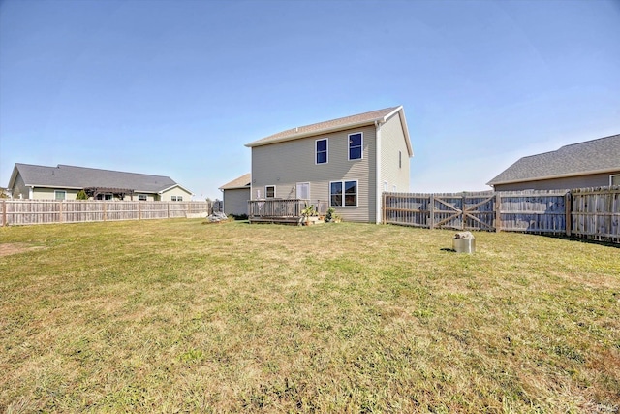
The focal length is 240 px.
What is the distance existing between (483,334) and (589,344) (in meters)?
0.86

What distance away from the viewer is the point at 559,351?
6.94 feet

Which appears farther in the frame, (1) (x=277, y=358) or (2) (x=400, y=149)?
(2) (x=400, y=149)

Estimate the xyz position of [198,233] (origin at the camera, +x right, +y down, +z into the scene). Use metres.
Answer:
(-4.72, 1.10, 10.02)

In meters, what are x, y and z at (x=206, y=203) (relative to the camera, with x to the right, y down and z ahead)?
(-10.43, -0.39, 23.98)

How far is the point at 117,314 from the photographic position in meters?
2.89

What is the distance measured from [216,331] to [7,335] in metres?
2.15

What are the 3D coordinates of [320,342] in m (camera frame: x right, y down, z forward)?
(0.10, 1.30, 2.28)

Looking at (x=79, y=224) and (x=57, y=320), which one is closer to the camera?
(x=57, y=320)

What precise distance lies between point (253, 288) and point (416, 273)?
2814mm

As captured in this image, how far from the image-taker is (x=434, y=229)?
418 inches

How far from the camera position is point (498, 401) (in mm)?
1605

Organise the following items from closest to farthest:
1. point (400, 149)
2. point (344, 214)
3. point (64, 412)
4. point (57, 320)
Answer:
point (64, 412)
point (57, 320)
point (344, 214)
point (400, 149)

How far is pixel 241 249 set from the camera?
21.3 feet

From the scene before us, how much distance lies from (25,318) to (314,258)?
14.2 ft

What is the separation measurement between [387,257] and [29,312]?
5757 mm

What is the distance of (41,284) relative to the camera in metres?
3.93

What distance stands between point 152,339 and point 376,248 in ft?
17.0

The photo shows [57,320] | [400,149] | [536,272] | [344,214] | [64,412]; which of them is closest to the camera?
[64,412]

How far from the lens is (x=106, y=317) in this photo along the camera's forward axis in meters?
2.81

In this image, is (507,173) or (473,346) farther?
(507,173)

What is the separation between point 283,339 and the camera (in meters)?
2.33

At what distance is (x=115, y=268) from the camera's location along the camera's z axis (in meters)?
4.90
